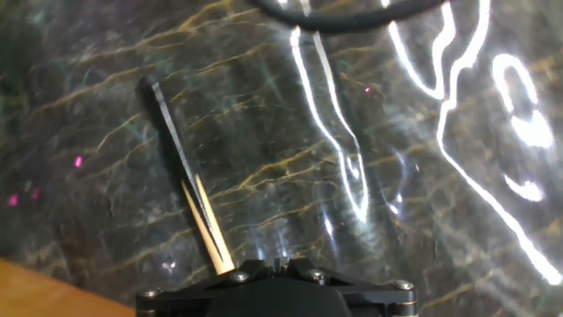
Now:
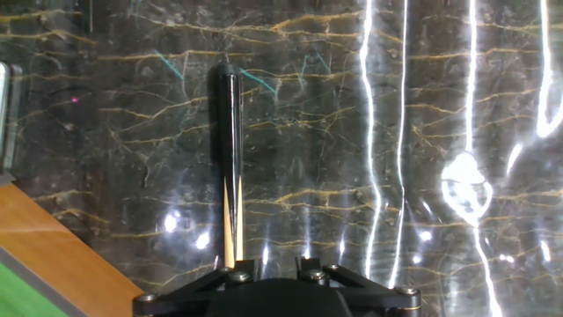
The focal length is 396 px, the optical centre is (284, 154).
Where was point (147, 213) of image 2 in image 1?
[125, 240]
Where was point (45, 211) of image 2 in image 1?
[34, 272]
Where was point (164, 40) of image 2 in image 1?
[87, 74]
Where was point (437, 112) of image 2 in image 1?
[359, 52]
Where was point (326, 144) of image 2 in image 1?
[267, 118]
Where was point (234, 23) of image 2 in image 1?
[143, 36]
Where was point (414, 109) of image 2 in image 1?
[338, 57]
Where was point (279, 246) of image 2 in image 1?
[258, 227]
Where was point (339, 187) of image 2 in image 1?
[292, 153]
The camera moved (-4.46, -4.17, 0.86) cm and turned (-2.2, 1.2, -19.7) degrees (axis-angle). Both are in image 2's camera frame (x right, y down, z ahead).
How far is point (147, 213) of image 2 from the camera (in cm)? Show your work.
Same point in image 1: (125, 240)
Lens distortion: small
Without the rotation = (125, 240) rotated by (2.2, -1.2, 19.7) degrees = (99, 165)
Parallax in x = 99 - 147 = -48 px
Pixels from centre = 99 - 284 = -185 px
Depth = (focal length * move right - pixels from centre * move ahead) / parallax = (396 * (-4.46) - (-185) * 0.86) / (-48) = (-1766.16 - (-159.1)) / (-48) = -1607.06 / (-48) = 33.5 cm
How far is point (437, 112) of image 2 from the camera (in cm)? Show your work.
Same point in image 1: (359, 52)
Lens distortion: small
Without the rotation = (359, 52) rotated by (2.2, -1.2, 19.7) degrees = (384, 67)
Parallax in x = 384 - 437 = -53 px
Pixels from centre = 384 - 284 = 100 px
Depth = (focal length * move right - pixels from centre * move ahead) / parallax = (396 * (-4.46) - 100 * 0.86) / (-53) = (-1766.16 - 86) / (-53) = -1852.16 / (-53) = 34.9 cm
